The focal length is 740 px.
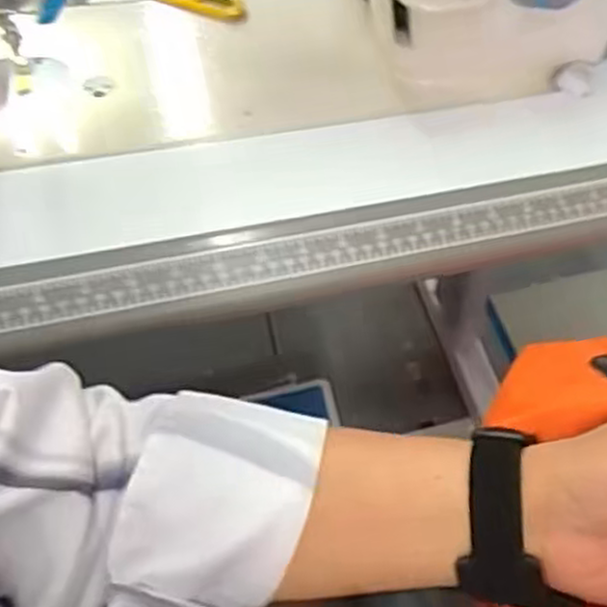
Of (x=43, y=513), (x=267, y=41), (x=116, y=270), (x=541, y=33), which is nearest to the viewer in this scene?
(x=43, y=513)

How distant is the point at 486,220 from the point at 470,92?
0.14m

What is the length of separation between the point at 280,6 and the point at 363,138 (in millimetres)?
174

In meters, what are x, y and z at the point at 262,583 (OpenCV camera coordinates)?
(-0.015, 0.116, 0.331)

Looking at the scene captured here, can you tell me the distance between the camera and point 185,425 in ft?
1.09

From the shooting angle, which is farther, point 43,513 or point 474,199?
point 474,199

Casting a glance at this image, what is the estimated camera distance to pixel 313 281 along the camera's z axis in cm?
46.9

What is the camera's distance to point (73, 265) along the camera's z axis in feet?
1.49

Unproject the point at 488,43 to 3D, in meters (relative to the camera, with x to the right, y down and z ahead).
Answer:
(0.140, -0.197, 0.530)

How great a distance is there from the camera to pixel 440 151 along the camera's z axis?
0.55 m

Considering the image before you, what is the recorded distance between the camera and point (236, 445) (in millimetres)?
330

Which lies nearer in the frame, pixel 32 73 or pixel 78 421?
pixel 78 421

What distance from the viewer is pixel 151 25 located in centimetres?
60.2

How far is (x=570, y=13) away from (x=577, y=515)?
1.261 feet

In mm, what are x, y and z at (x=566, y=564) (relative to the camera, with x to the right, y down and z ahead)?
(105, 103, 295)

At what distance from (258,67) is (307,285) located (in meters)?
0.21

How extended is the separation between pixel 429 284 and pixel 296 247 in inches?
32.61

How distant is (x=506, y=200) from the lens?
48.0cm

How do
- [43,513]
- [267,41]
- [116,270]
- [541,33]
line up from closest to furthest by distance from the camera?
[43,513] < [116,270] < [541,33] < [267,41]

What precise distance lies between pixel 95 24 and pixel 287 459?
43.5 centimetres

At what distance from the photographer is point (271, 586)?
33.3cm

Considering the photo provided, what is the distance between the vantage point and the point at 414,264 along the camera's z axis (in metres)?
0.48

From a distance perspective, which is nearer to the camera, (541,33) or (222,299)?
(222,299)
